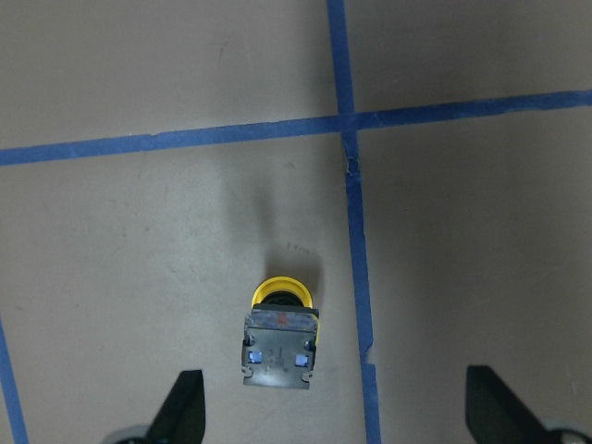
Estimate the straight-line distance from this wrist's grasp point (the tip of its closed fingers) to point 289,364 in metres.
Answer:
0.051

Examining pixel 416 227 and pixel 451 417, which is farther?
pixel 451 417

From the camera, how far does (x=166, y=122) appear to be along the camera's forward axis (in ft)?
0.859

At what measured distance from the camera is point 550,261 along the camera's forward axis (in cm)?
27.9

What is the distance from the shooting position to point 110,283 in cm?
27.7

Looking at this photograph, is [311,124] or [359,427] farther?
[359,427]

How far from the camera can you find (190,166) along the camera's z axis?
266mm

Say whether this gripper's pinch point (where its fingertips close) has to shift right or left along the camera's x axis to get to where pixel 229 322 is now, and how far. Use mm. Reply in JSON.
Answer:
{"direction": "left", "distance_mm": 58}

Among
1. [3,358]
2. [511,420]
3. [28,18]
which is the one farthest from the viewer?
[3,358]

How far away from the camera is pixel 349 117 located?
26.2 centimetres

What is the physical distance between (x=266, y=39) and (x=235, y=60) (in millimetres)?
22

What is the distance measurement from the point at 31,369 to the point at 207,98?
0.215 m

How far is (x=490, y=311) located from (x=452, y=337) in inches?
1.19

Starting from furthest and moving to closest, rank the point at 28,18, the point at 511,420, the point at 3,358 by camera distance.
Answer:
the point at 3,358, the point at 28,18, the point at 511,420

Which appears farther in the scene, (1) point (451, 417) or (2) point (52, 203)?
(1) point (451, 417)

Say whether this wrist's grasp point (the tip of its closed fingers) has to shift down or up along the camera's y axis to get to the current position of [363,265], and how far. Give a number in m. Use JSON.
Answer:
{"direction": "up", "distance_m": 0.031}

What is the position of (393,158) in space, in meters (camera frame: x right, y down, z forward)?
(0.059, -0.040, 0.267)

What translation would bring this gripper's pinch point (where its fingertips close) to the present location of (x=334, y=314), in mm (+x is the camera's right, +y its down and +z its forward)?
(11, 2, 123)

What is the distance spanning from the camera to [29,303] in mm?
279

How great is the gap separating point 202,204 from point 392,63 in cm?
14.5

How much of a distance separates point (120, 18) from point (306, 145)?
132 millimetres

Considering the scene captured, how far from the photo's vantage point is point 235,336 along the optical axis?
285 mm

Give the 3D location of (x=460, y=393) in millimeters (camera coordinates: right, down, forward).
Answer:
(110, 116, 293)

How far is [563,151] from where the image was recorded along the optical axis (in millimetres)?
267

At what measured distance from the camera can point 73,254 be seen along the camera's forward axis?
27.4 centimetres

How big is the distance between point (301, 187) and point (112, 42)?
141mm

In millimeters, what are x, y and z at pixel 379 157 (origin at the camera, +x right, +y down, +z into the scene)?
(50, -41, 267)
